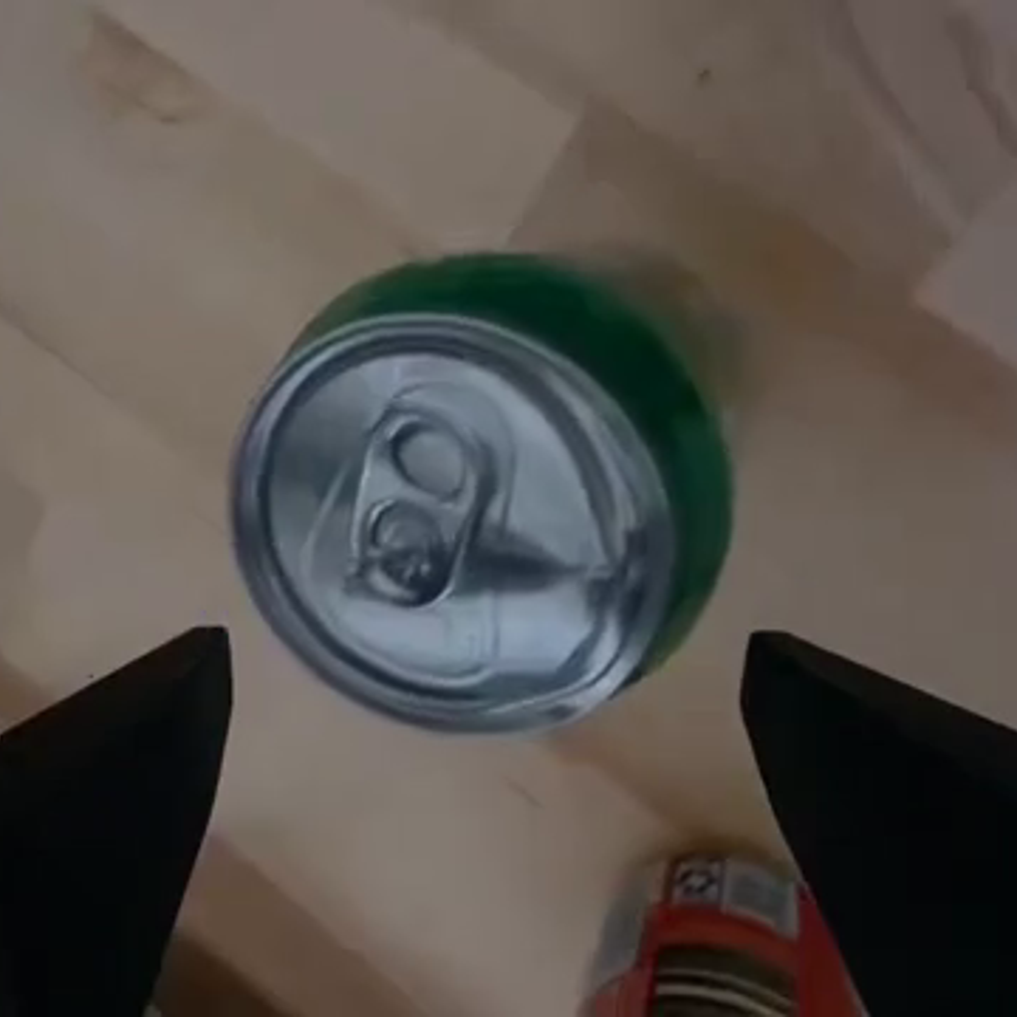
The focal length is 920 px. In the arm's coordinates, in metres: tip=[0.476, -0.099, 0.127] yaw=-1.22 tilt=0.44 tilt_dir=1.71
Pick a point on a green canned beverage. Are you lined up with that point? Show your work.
Green canned beverage: at (478, 524)
Spot straight below the gripper: (499, 676)
Error right in the picture ≈ -0.001 m
Error up in the picture ≈ 0.021 m
Picture right, in the arm's axes = (cos(yaw), sin(yaw)) = (cos(-1.22), sin(-1.22)) = (0.344, -0.939)
Picture up, in the arm's axes = (-sin(yaw), cos(yaw)) = (0.939, 0.344)
Move = error right × picture right + error up × picture up = -0.001 × (0.344, -0.939) + 0.021 × (0.939, 0.344) = (0.019, 0.008) m
Target = tip + move = (0.476, -0.099) + (0.019, 0.008) = (0.495, -0.091) m
Distance to move = √(0.019² + 0.008²) = 0.021 m
Lined up (within 0.02 m)? 0.021 ≥ 0.02, so no
